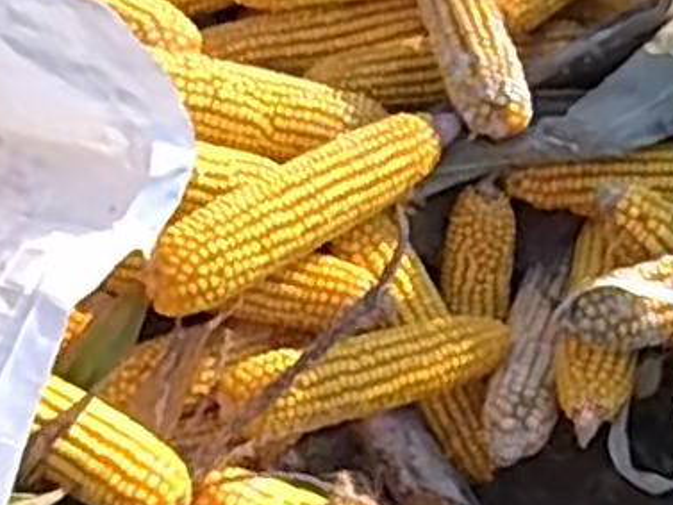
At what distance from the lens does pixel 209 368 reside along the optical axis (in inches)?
28.03

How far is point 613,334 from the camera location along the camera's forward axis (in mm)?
664

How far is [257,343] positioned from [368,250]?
0.091 meters

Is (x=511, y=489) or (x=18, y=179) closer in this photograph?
(x=18, y=179)

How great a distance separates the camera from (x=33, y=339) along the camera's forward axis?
59.8 centimetres

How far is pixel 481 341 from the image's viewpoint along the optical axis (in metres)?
0.723

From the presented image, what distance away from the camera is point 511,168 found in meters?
0.758

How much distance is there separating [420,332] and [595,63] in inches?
8.30

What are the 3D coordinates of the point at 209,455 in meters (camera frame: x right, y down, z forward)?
(-0.074, 0.119, 0.686)

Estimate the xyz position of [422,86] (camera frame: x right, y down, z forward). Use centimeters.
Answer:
(5.8, -11.1, 79.2)

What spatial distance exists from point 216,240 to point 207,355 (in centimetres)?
8.2

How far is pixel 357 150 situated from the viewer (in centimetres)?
70.7

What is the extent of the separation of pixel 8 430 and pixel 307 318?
0.203 meters

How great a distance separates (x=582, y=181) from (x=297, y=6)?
23.2 centimetres

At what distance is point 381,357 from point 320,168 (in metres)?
0.118

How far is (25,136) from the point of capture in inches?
28.67

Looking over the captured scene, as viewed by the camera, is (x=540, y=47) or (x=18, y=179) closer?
(x=18, y=179)

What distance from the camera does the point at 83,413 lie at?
0.643m

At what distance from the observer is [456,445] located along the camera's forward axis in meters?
0.771

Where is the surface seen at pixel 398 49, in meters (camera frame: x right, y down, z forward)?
(0.044, -0.142, 0.833)
